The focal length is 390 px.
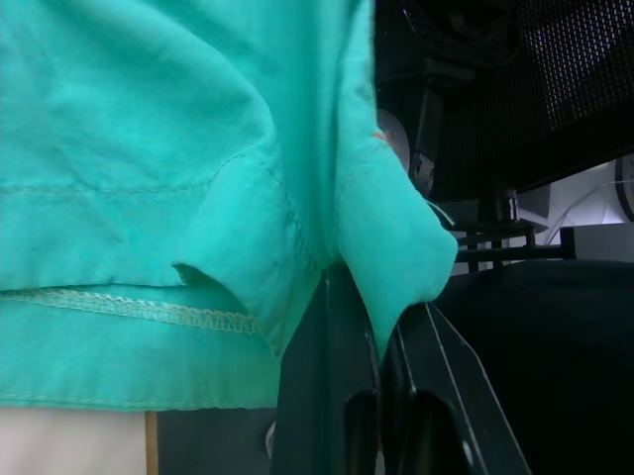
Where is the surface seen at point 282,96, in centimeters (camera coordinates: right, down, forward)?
(-0.9, -3.7, 10.2)

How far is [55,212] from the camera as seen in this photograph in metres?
0.097

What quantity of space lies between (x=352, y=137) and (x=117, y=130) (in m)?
0.064

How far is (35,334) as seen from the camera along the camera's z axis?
3.72 inches

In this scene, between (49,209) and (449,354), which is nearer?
(449,354)

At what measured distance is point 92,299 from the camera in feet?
0.317

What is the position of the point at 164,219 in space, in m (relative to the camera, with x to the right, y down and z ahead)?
(-0.040, -0.005, 0.102)

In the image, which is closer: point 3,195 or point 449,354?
point 449,354

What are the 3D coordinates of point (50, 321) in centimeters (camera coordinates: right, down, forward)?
(-6.6, 2.1, 9.5)

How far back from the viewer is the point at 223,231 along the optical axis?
3.31 inches

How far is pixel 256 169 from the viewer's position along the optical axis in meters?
0.092

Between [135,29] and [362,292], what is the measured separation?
0.084m

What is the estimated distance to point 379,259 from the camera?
70 millimetres

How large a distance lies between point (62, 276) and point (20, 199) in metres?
0.022

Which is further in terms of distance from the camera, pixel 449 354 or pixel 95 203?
pixel 95 203

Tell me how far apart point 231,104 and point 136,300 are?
5.5cm

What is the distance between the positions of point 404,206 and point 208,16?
7.2cm

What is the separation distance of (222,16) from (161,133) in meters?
0.034

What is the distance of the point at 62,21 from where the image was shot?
0.312ft

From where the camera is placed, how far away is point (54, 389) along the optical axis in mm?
94

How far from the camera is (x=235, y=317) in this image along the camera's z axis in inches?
3.93
